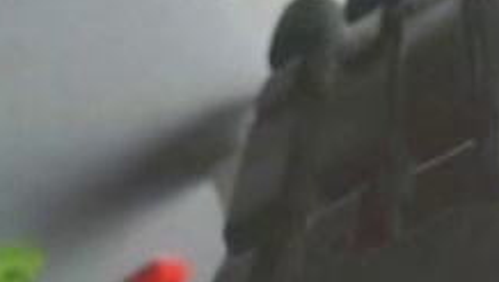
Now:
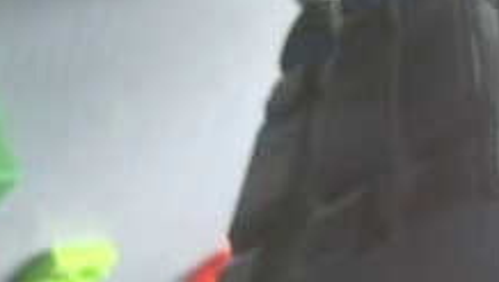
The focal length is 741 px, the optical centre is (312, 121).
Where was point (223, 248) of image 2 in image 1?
[156, 255]
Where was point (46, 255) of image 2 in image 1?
out of view
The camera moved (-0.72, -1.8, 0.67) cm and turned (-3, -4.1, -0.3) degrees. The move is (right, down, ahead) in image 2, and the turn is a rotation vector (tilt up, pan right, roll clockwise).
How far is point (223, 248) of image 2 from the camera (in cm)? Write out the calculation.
Same point in image 1: (156, 255)
Lens distortion: small
Corrected for the turn = (156, 255) rotated by (3, 4.1, 0.3) degrees = (211, 213)
Shift in y = 213 − 248 = -35 px
Pixels from centre = 213 − 121 = 92 px
Depth = (focal length × move down − pixels from centre × move ahead) / shift = (741 × (-1.8) − 92 × 0.67) / (-35) = (-1333.8 − 61.64) / (-35) = -1395.44 / (-35) = 39.9 cm
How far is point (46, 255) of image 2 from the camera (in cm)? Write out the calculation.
Same point in image 1: out of view, so can't triangulate
Depth ≈ 29.2 cm
